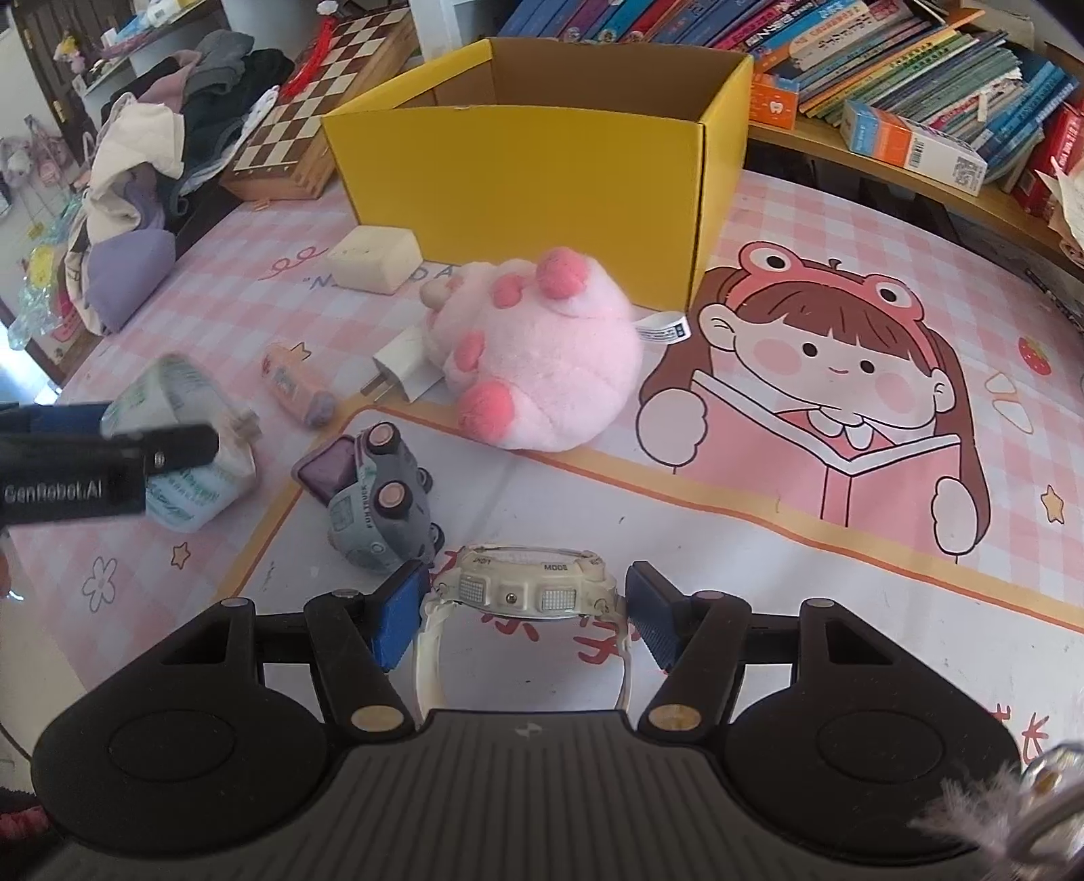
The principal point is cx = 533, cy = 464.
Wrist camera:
Query: Estimate the camera-relative 3D coordinates of the white digital watch. Units: mm. Axes: x right, y up, z backward.
Result: (0, -33, -119)
Query: What is the 3D position of the pink plush relative to the camera, given as x, y, z in mm with axes x right, y up, z backward?
Result: (7, 31, -185)
Query: Suppose the camera sits at the origin with axes x right, y up, z backward. Where, in mm, is the grey toy car?
Result: (-53, -19, -180)
Query: xyz of the pink tube relative to the camera, in mm, axes x right, y up, z backward.
Result: (-129, 36, -259)
